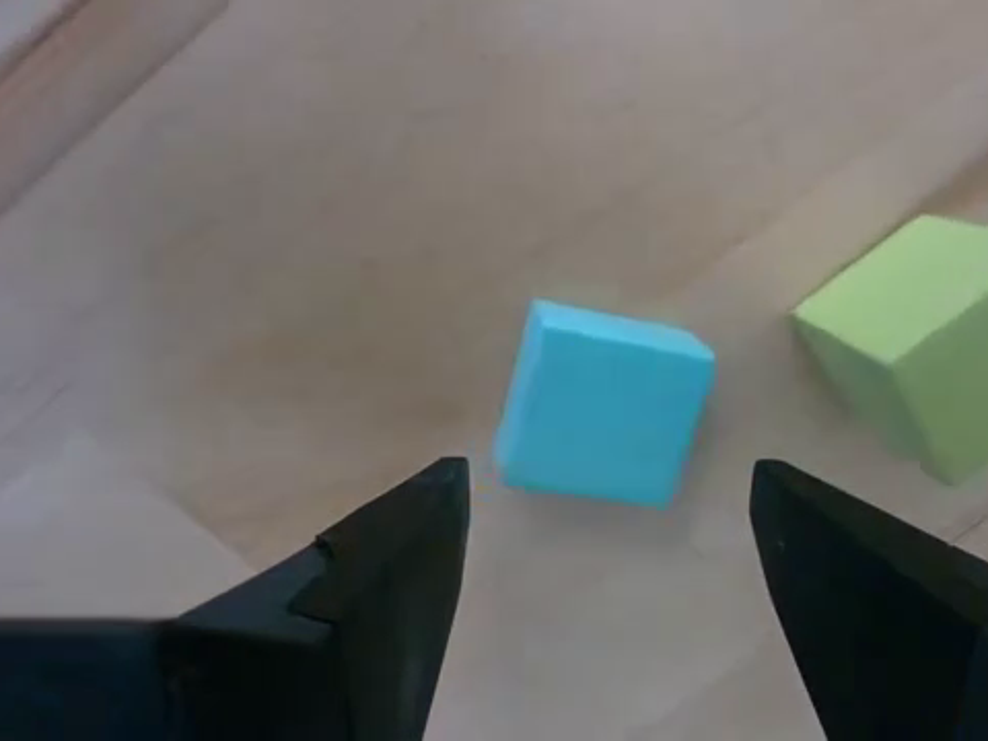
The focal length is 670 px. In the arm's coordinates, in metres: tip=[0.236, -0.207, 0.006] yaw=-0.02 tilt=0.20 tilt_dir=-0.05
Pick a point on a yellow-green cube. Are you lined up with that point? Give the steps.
Yellow-green cube: at (949, 340)
Spot straight below the gripper: (615, 477)
Gap right in the picture ≈ 0.043 m
Gap up in the picture ≈ 0.027 m
Picture right, in the arm's axes = (cos(yaw), sin(yaw)) = (cos(-0.02), sin(-0.02)) = (1.000, -0.020)
Picture up, in the arm's axes = (-sin(yaw), cos(yaw)) = (0.020, 1.000)
Move = gap right × picture right + gap up × picture up = 0.043 × (1.000, -0.020) + 0.027 × (0.020, 1.000) = (0.044, 0.026) m
New position = tip + move = (0.236, -0.207) + (0.044, 0.026) = (0.280, -0.181) m
Length of the move = √(0.044² + 0.026²) = 0.051 m
Lined up (within 0.02 m)? 0.051 ≥ 0.02, so no
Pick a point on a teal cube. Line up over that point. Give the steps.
Teal cube: at (604, 402)
Spot straight below the gripper: (615, 477)
Gap right in the picture ≈ -0.002 m
Gap up in the picture ≈ 0.014 m
Picture right, in the arm's axes = (cos(yaw), sin(yaw)) = (cos(-0.02), sin(-0.02)) = (1.000, -0.020)
Picture up, in the arm's axes = (-sin(yaw), cos(yaw)) = (0.020, 1.000)
Move = gap right × picture right + gap up × picture up = -0.002 × (1.000, -0.020) + 0.014 × (0.020, 1.000) = (-0.002, 0.014) m
New position = tip + move = (0.236, -0.207) + (-0.002, 0.014) = (0.234, -0.193) m
Length of the move = √((-0.002)² + 0.014²) = 0.014 m
Lined up already (within 0.02 m)? 0.014 < 0.02, so yes
